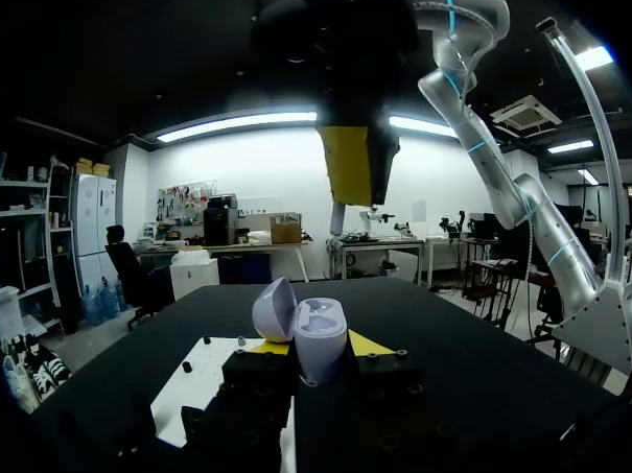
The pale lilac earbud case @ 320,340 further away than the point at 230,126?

no

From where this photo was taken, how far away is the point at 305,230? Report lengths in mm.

3075

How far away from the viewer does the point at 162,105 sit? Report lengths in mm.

2345

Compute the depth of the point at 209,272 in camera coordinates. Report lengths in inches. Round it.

81

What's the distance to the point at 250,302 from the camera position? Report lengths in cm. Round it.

52

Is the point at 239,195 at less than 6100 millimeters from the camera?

yes

